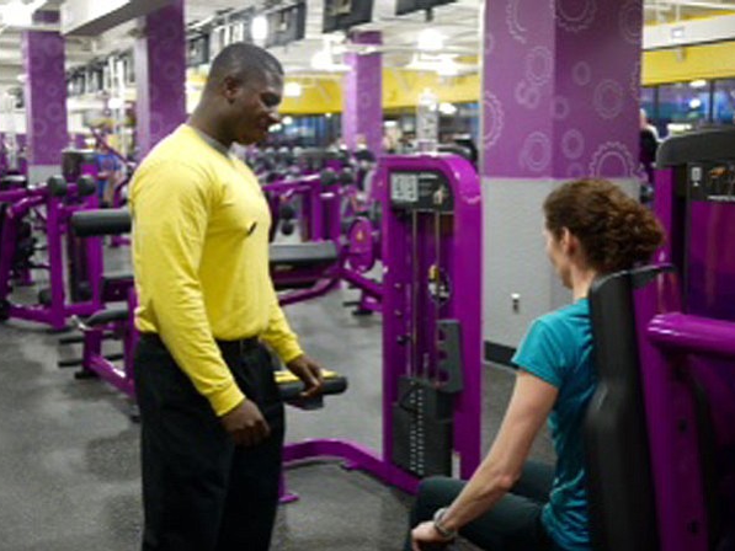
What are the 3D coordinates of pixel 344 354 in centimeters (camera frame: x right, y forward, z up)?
(-16, 620, -53)

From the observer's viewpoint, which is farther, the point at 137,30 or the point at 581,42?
the point at 137,30

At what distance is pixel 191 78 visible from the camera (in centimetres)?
2203

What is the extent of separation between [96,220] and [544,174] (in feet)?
8.16

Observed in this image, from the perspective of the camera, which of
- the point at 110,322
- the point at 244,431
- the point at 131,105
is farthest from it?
the point at 131,105

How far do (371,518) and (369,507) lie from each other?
4.1 inches

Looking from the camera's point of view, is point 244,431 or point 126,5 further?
point 126,5

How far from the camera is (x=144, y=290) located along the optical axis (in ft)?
6.25

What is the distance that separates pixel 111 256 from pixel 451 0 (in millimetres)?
6592

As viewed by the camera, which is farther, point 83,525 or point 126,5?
point 126,5

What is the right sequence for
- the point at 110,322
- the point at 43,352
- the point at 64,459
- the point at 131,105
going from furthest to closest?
1. the point at 131,105
2. the point at 43,352
3. the point at 110,322
4. the point at 64,459

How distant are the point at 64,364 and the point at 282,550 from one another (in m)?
3.18

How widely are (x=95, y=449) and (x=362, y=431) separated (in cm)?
125

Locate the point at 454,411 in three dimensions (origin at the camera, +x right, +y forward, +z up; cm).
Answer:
(30, 325, -47)

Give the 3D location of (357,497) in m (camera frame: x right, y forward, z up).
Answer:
(-0.04, 3.58, -0.86)

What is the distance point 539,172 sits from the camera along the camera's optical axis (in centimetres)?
536

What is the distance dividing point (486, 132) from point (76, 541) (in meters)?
3.53

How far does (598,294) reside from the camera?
129 centimetres

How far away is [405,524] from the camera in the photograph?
10.9 ft

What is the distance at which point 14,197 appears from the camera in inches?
273

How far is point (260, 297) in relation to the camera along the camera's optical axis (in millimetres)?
2087

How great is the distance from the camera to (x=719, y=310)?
2.10m

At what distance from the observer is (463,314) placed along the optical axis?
3.17 m
